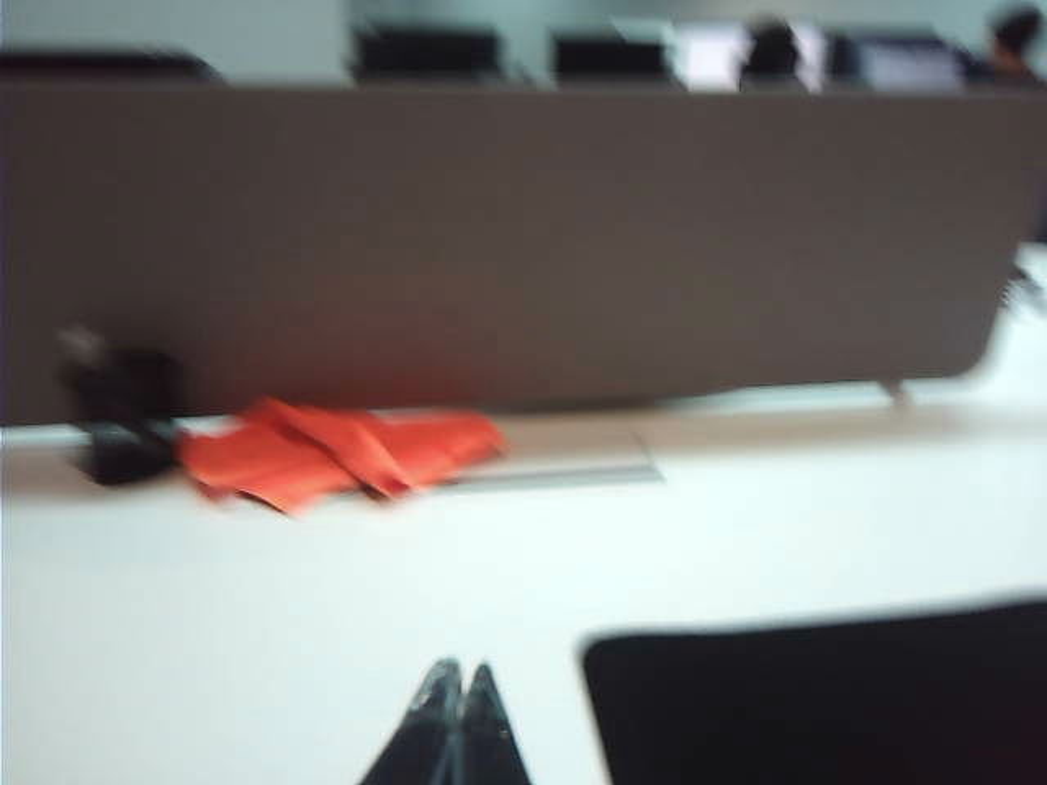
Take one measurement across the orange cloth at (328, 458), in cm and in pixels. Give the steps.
True size ≈ 26.0 cm
Endpoints: (178, 448), (461, 468)
Size in pixels = √((461 - 178)² + (468 - 448)²) = 284 px
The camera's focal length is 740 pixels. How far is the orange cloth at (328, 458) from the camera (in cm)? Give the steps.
Depth = focal length · true size / size in pixels = 740 · 26.0 / 284 = 67.7 cm
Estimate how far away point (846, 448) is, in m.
0.746
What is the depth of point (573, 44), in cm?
259.0
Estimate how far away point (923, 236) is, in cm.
76.2
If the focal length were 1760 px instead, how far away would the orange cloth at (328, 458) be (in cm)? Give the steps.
Depth = focal length · true size / size in pixels = 1760 · 26.0 / 284 = 161.1 cm
